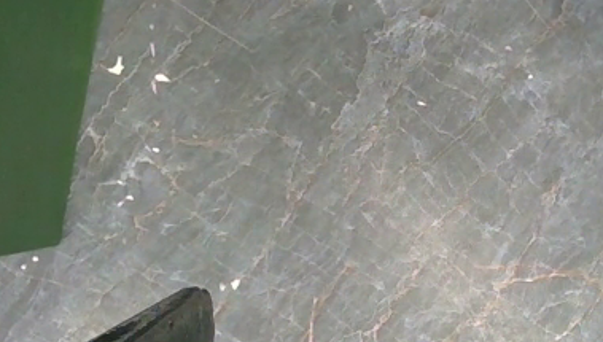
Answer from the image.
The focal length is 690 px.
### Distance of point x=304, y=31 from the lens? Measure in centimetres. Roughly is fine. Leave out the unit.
44

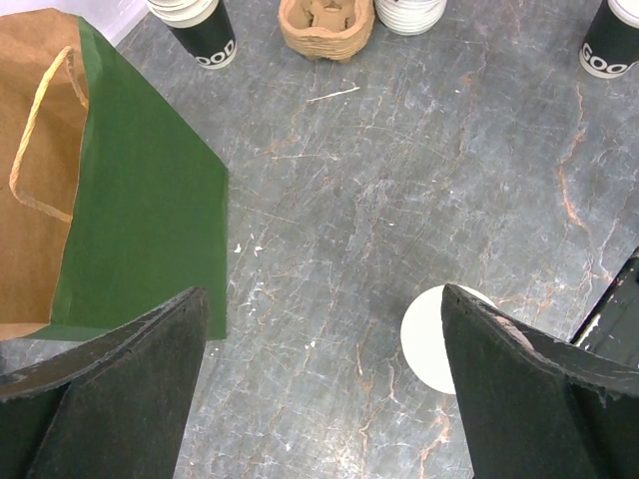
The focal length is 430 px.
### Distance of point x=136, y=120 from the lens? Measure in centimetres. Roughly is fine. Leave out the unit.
33

